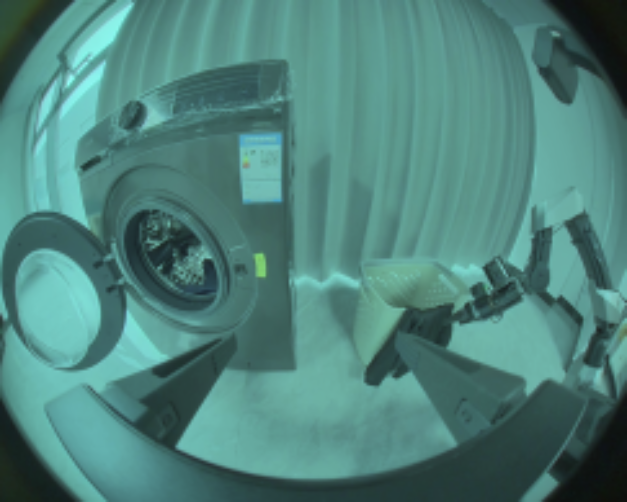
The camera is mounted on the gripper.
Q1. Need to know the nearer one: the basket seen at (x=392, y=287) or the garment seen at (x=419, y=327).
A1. the garment

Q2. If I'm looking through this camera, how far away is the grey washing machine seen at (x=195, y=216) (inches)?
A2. 11.0 inches

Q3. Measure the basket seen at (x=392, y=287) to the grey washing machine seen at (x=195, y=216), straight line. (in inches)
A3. 28.7 inches

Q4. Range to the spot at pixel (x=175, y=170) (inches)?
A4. 9.0 inches

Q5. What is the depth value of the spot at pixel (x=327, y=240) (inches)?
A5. 35.5 inches

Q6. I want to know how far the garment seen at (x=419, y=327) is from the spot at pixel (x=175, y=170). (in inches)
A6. 26.0 inches

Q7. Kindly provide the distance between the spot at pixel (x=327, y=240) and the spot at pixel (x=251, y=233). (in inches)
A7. 25.0 inches

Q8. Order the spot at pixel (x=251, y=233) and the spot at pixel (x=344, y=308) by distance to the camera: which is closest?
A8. the spot at pixel (x=251, y=233)

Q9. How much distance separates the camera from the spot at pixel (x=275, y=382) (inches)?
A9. 20.2 inches

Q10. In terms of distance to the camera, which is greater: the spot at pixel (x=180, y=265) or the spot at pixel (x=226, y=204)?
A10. the spot at pixel (x=180, y=265)

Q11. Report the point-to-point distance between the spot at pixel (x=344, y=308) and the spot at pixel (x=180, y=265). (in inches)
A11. 32.2 inches

